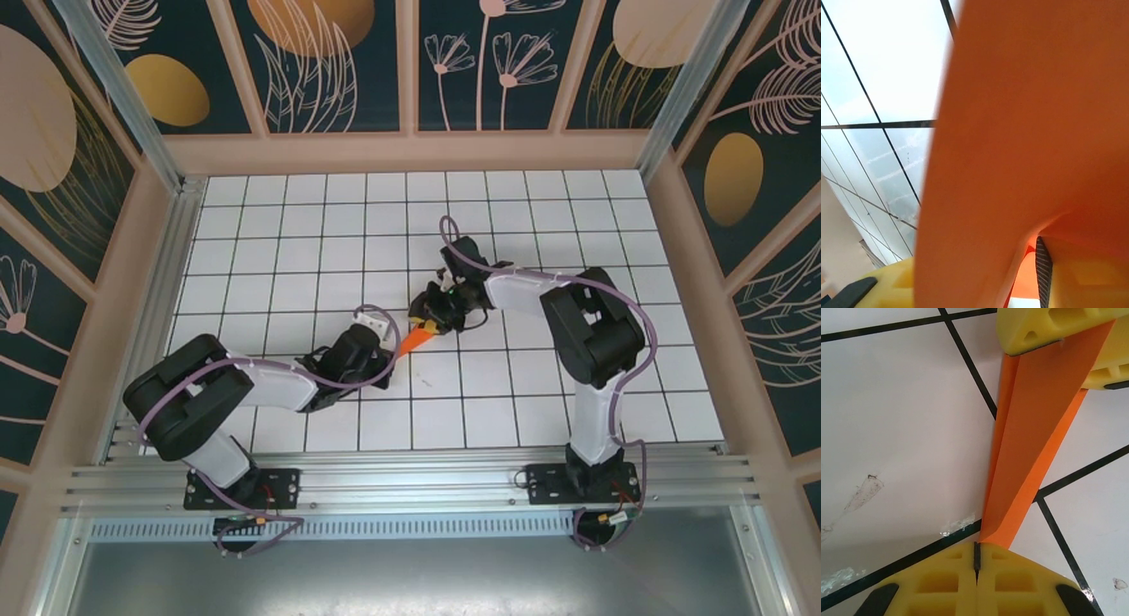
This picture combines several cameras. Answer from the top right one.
Operator: how far should the hand go to the side and up or down to be in front of the paper at pixel (1085, 128)
(Unit: centimetres)
Robot: right: 1.9 / up: 5.0
Operator: Could you estimate how far the paper at pixel (1085, 128) is from the camera? (Unit: centimetres)
Robot: 6.4
